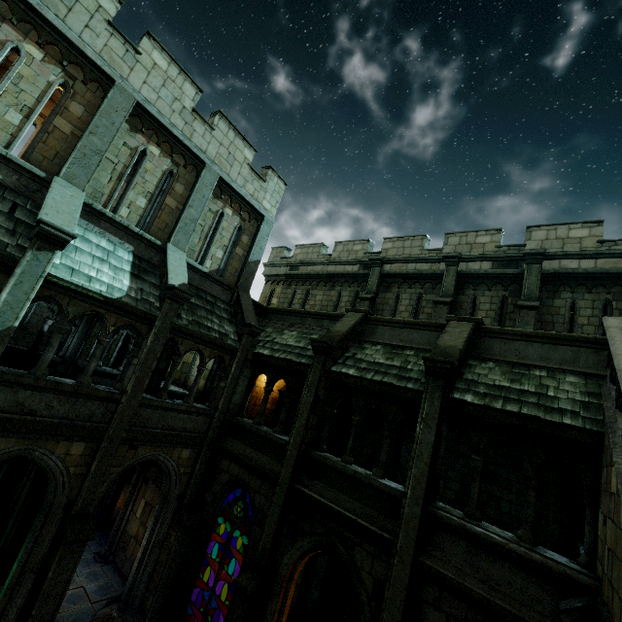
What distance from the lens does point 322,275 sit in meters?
17.4

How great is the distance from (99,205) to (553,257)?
1499cm

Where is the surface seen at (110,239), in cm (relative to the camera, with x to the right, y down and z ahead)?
(-593, -211, 920)

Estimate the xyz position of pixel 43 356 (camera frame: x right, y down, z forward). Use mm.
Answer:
(-6353, 1072, 7379)

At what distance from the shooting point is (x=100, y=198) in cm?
899

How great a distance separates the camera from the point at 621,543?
392 centimetres

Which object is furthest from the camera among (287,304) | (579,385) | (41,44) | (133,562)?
(287,304)

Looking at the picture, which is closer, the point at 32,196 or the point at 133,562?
the point at 32,196

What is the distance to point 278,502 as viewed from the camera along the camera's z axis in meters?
8.55

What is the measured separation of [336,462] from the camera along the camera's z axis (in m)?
8.42

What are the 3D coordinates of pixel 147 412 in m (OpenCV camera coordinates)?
(-4.81, 2.98, 9.14)

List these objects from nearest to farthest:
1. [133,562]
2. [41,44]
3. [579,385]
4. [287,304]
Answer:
[579,385] → [41,44] → [133,562] → [287,304]

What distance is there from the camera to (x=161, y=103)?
32.6 feet

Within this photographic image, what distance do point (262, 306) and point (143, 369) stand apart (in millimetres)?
6228

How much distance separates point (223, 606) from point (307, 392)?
8803 mm

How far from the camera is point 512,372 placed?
7.68 metres

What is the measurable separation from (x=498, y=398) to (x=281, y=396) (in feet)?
33.3

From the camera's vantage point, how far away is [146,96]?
9.55 meters

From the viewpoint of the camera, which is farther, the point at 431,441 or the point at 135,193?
the point at 135,193

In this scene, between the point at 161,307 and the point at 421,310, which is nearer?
the point at 161,307

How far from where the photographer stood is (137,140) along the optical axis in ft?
31.6

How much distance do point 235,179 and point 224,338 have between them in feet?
20.8

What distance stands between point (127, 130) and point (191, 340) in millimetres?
6680
